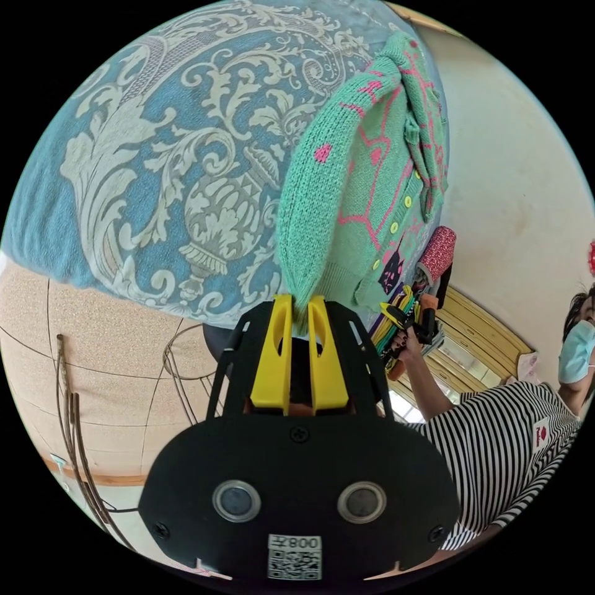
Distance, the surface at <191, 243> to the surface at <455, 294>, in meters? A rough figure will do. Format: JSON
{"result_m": 2.12}

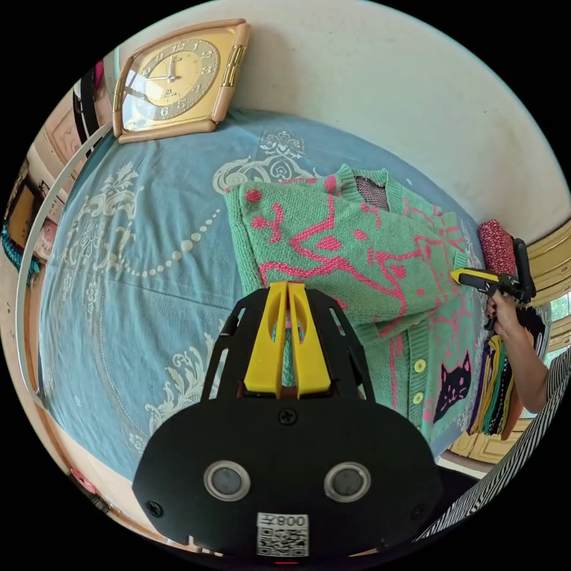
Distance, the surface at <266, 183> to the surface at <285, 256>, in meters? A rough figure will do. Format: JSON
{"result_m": 0.13}

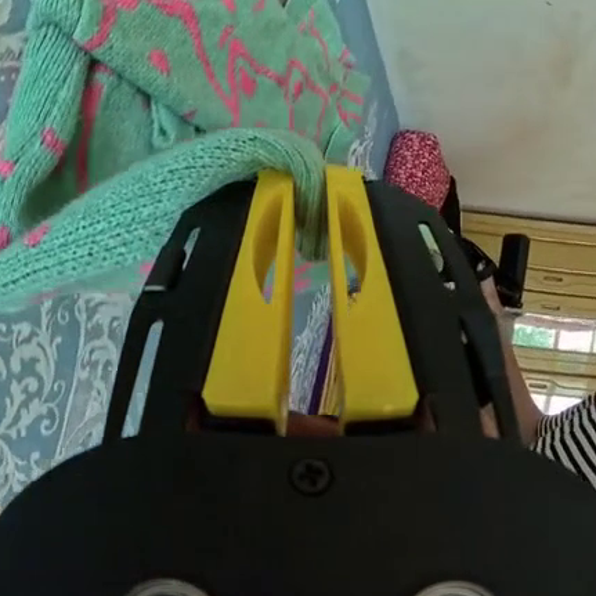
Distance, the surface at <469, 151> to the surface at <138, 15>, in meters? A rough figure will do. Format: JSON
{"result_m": 1.39}

